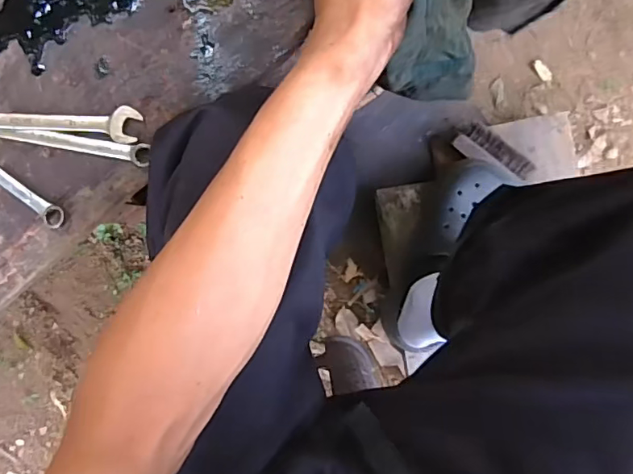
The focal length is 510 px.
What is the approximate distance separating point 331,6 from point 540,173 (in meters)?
0.619

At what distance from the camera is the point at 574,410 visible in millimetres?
330

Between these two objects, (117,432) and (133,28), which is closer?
(117,432)

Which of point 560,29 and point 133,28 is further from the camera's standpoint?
point 560,29

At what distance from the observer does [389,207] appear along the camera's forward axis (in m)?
0.784

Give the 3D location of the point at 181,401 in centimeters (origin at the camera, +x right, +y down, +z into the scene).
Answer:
(-7.2, 8.6, 26.4)

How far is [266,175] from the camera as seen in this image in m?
0.265

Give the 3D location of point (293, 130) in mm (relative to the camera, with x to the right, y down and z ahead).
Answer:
(-13, -55, 266)

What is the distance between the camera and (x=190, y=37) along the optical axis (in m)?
0.390

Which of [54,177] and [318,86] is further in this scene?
[54,177]

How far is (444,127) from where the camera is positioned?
0.824 metres

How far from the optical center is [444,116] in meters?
0.829

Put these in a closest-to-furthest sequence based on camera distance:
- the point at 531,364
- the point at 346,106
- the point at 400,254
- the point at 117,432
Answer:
the point at 117,432
the point at 346,106
the point at 531,364
the point at 400,254

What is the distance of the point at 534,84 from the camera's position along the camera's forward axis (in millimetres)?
866

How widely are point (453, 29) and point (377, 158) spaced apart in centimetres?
43.2

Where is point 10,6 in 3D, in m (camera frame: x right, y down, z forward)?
(-0.252, -0.191, 0.376)

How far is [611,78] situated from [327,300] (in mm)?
551

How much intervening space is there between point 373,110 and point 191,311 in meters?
0.638

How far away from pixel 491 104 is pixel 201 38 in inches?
23.30

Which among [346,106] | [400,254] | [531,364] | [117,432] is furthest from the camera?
[400,254]

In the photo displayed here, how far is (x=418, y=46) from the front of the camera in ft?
1.155

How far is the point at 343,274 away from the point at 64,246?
515 mm

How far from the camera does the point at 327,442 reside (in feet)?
1.520
